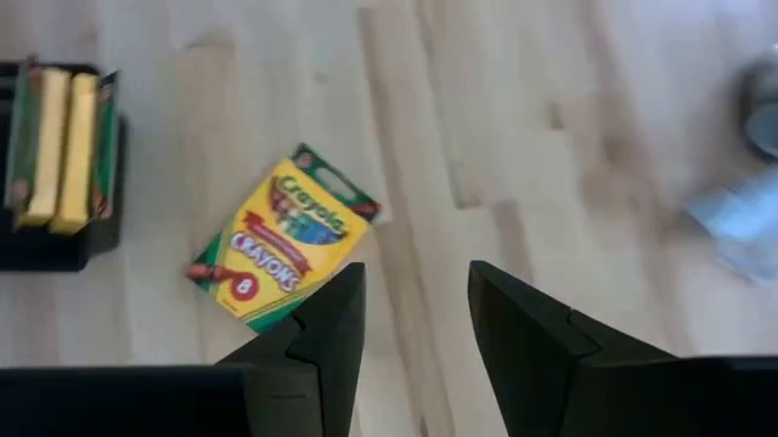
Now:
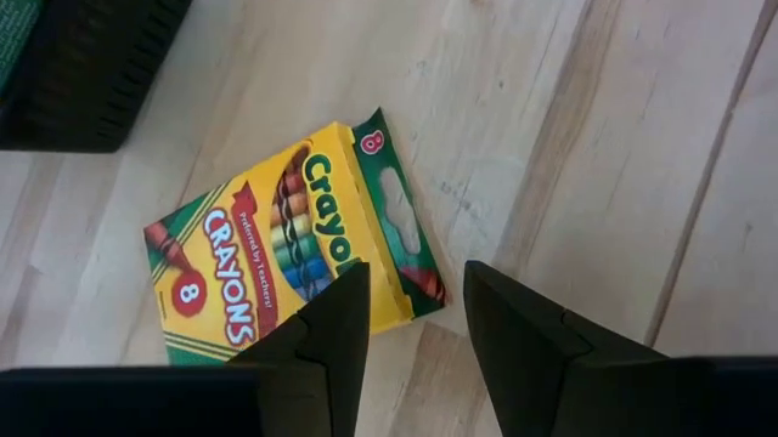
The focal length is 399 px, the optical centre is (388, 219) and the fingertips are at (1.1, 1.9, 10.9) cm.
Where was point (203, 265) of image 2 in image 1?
[245, 266]
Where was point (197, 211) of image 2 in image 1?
[221, 242]
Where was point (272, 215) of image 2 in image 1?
[275, 217]
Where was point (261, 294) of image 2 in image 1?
[292, 257]
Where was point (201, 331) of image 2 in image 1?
[264, 299]
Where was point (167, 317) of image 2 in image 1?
[237, 309]
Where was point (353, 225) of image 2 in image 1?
[323, 198]
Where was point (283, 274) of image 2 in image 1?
[300, 240]
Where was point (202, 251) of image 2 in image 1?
[239, 260]
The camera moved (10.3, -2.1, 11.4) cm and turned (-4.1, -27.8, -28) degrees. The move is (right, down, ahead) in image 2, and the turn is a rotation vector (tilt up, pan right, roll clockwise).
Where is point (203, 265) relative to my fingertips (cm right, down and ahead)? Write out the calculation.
In image 1: (245, 266)
Lens distortion: small
Without the rotation = (245, 266) rotated by (4.1, 27.8, 28) degrees = (439, 213)
Disparity in x = 439 - 203 = 236 px
Pixels from centre = 439 - 388 = 51 px
Depth = (focal length × move right - pixels from centre × move ahead) / disparity = (399 × 10.3 - 51 × 11.4) / 236 = (4109.7 - 581.4) / 236 = 3528.3 / 236 = 15.0 cm
Right of the camera = (x - centre x) × depth / focal length = (203 - 388) × 15.0 / 399 = -7.0 cm
Down from the camera = (y - centre y) × depth / focal length = (265 - 219) × 15.0 / 399 = 1.7 cm
From the fingertips = (right, down, depth) - fingertips = (-7.0, 1.7, 15.0) - (1.1, 1.9, 10.9) = (-8.1, -0.2, 4.1) cm
Between the fingers? no
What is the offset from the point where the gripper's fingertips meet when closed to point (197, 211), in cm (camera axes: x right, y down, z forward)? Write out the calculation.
In image 1: (221, 242)
Lens distortion: small
Without the rotation = (221, 242) rotated by (4.1, 27.8, 28) degrees = (431, 183)
Disparity in x = 431 - 197 = 234 px
Pixels from centre = 431 - 388 = 43 px
Depth = (focal length × move right - pixels from centre × move ahead) / disparity = (399 × 10.3 - 43 × 11.4) / 234 = (4109.7 - 490.2) / 234 = 3619.5 / 234 = 15.5 cm
Right of the camera = (x - centre x) × depth / focal length = (197 - 388) × 15.5 / 399 = -7.4 cm
Down from the camera = (y - centre y) × depth / focal length = (211 - 219) × 15.5 / 399 = -0.3 cm
From the fingertips = (right, down, depth) - fingertips = (-7.4, -0.3, 15.5) - (1.1, 1.9, 10.9) = (-8.5, -2.2, 4.6) cm
Between the fingers? no
